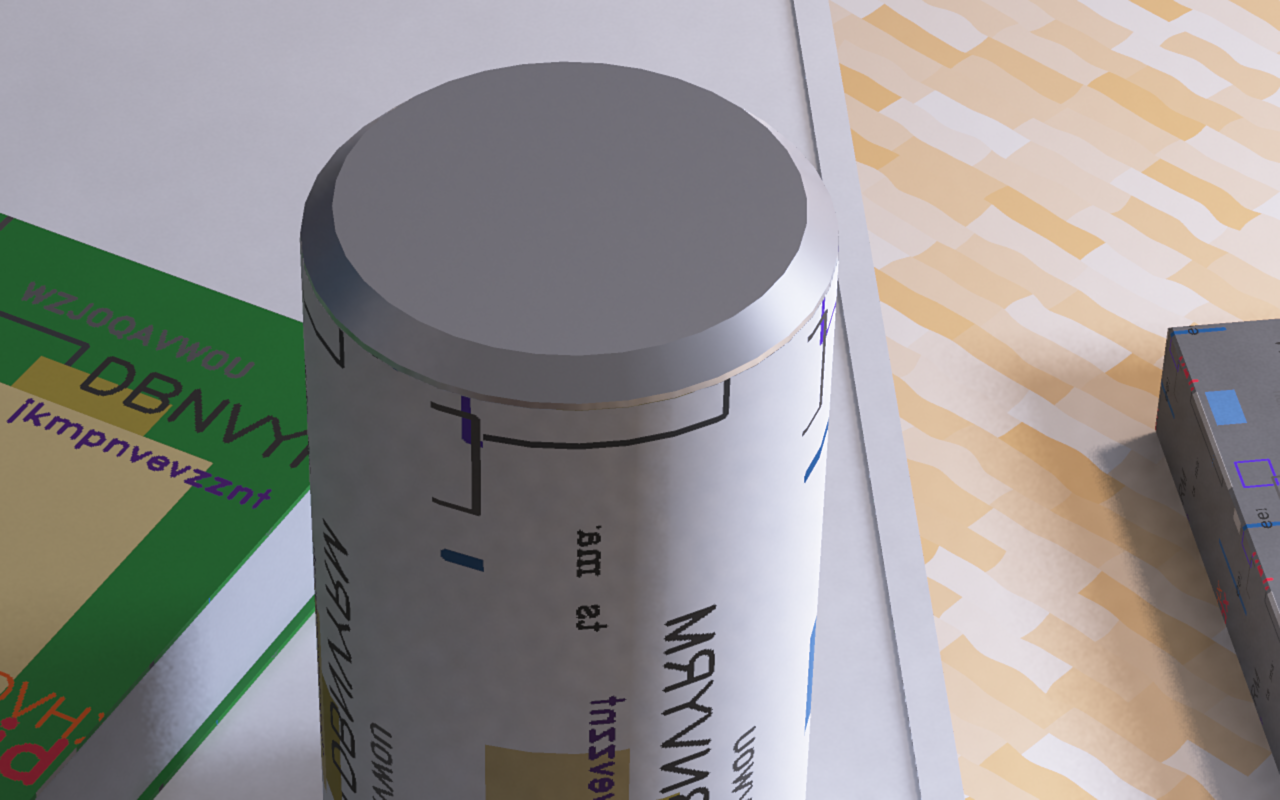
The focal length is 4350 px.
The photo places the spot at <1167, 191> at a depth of 1.09 meters.
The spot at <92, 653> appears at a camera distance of 0.61 meters.
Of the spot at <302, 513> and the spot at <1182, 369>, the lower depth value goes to the spot at <302, 513>.
